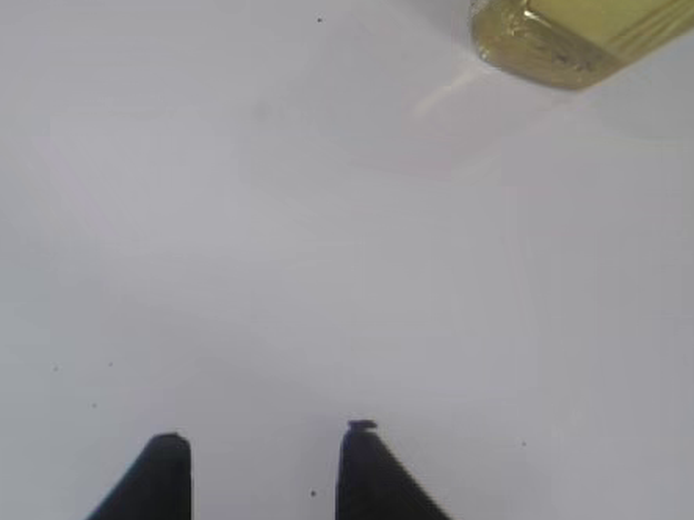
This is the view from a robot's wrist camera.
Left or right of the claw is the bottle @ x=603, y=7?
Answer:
right
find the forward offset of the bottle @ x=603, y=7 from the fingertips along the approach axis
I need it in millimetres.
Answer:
164 mm
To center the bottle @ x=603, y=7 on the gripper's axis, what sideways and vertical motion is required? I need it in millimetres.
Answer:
right: 110 mm and up: 67 mm
